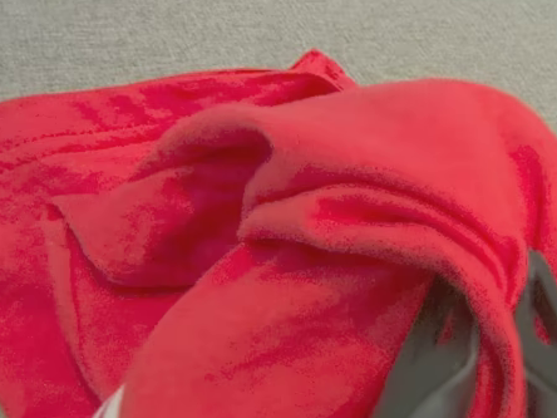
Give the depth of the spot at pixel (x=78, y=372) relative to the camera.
From where the picture was taken, the spot at pixel (x=78, y=372) is about 177 mm away.
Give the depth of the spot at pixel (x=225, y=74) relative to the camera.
From where the picture was taken, the spot at pixel (x=225, y=74) is about 231 mm away.
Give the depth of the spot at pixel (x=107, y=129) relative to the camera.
From where the picture was taken, the spot at pixel (x=107, y=129) is about 216 mm away.
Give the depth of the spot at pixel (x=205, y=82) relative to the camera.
From where the picture was taken, the spot at pixel (x=205, y=82) is about 228 mm away.
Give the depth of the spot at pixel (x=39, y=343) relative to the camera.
From where the picture was taken, the spot at pixel (x=39, y=343) is about 181 mm away.
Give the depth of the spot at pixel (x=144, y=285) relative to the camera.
From where the picture was taken, the spot at pixel (x=144, y=285) is about 184 mm away.
